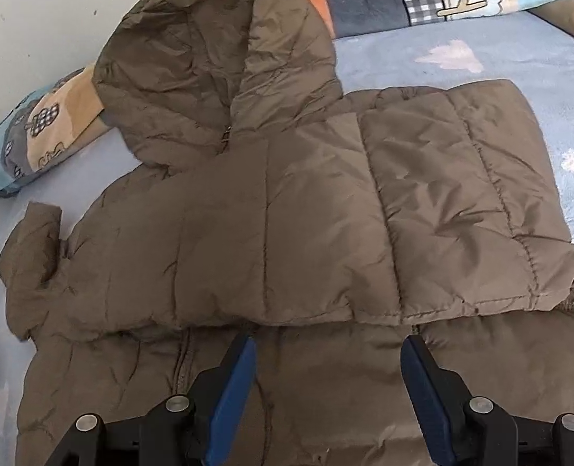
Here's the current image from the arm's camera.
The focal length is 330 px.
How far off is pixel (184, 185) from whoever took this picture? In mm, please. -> Approx. 259 mm.
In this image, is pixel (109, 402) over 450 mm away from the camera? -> Nope.
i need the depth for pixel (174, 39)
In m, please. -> Approx. 0.346 m.
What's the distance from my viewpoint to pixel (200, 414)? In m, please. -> Approx. 0.071 m.
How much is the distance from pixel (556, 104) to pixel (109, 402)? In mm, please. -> Approx. 508 mm.
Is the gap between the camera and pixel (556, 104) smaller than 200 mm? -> Nope.
